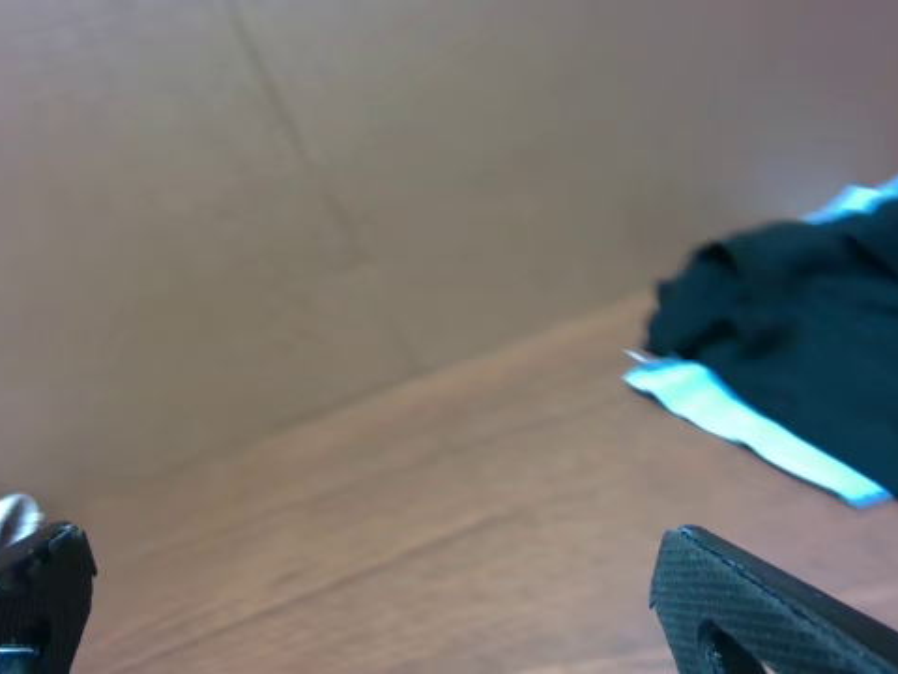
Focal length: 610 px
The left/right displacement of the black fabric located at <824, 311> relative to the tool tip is eleven inches to the right.
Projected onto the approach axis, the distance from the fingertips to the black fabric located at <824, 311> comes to eleven inches.
